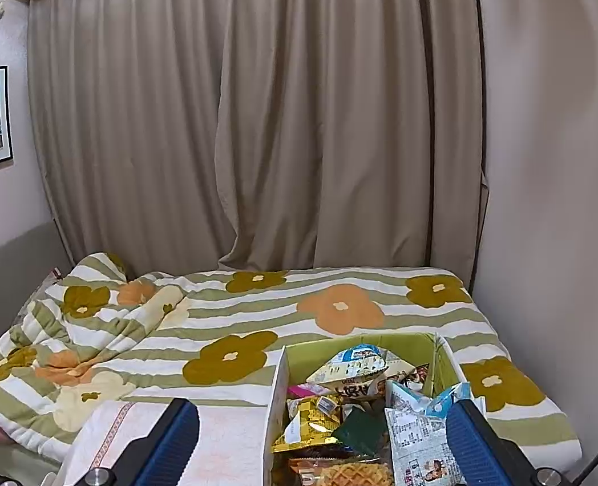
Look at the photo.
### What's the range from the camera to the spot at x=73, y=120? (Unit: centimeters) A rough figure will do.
~142 cm

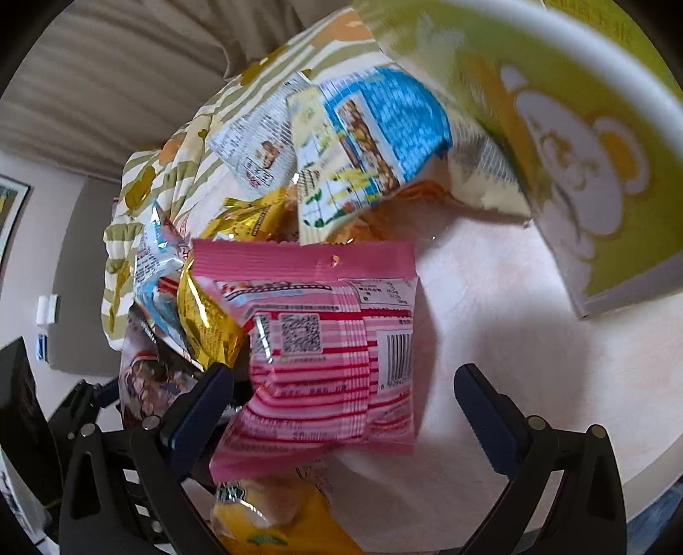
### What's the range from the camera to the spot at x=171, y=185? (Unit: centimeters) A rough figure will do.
~72 cm

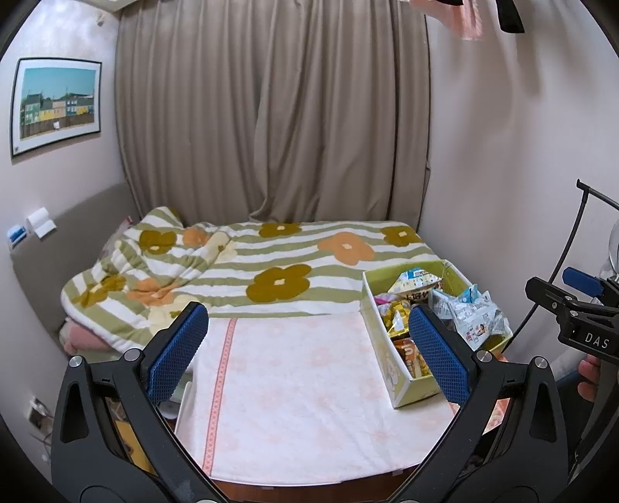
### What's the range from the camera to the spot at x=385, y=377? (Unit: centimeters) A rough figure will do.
~41 cm

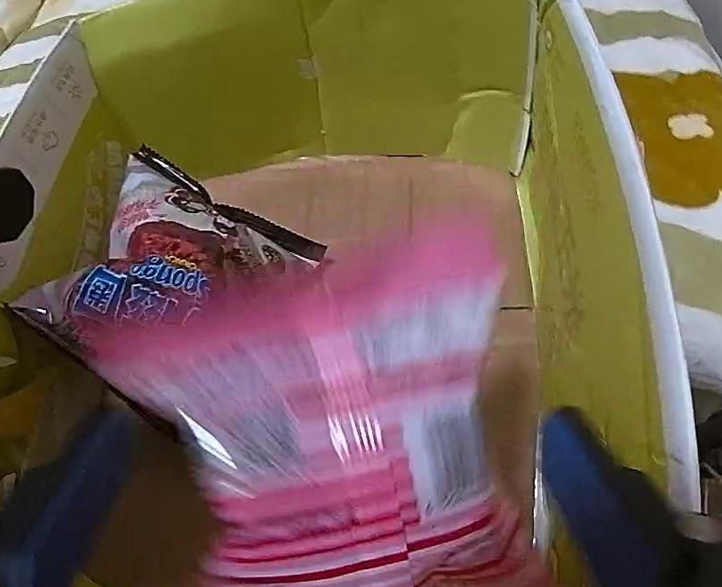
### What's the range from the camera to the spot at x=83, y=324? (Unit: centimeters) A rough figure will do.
~20 cm

